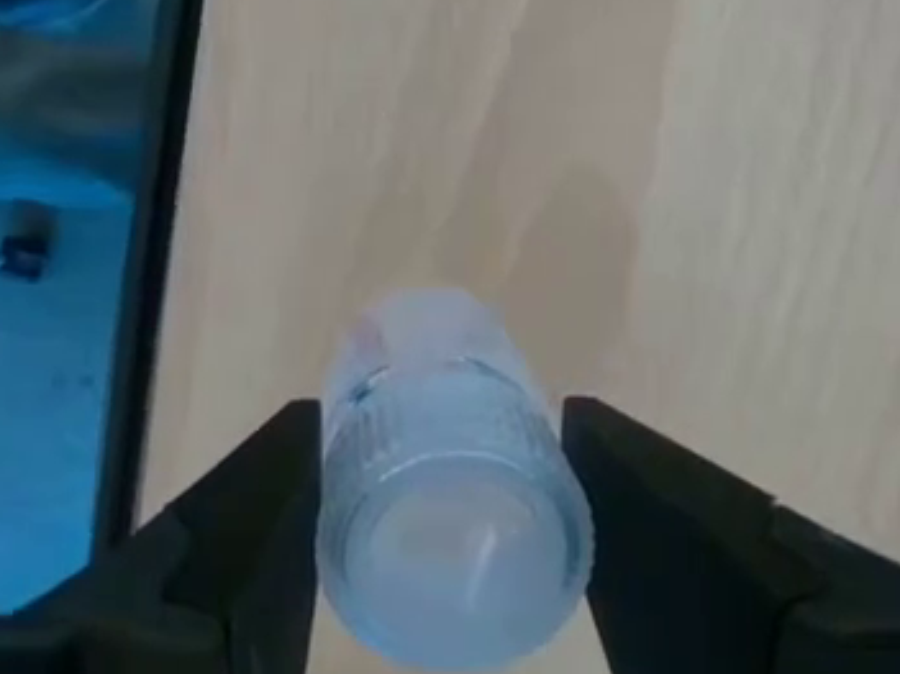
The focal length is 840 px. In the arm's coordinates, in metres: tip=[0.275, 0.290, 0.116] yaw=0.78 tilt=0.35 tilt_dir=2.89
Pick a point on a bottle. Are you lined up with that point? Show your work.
Bottle: pixel (452, 552)
Going straight down, the gripper lands at: (462, 440)
Gap right in the picture ≈ 0.002 m
Gap up in the picture ≈ -0.006 m
Picture right, in the arm's axes = (cos(yaw), sin(yaw)) = (cos(0.78), sin(0.78)) = (0.711, 0.703)
Picture up, in the arm's axes = (-sin(yaw), cos(yaw)) = (-0.703, 0.711)
Move = gap right · picture right + gap up · picture up = 0.002 · (0.711, 0.703) + (-0.006) · (-0.703, 0.711) = (0.006, -0.003) m
Target = tip + move = (0.275, 0.290) + (0.006, -0.003) = (0.281, 0.287) m
Distance to move = √(0.006² + (-0.003)²) = 0.007 m
Lined up (within 0.02 m)? 0.007 < 0.02, so yes
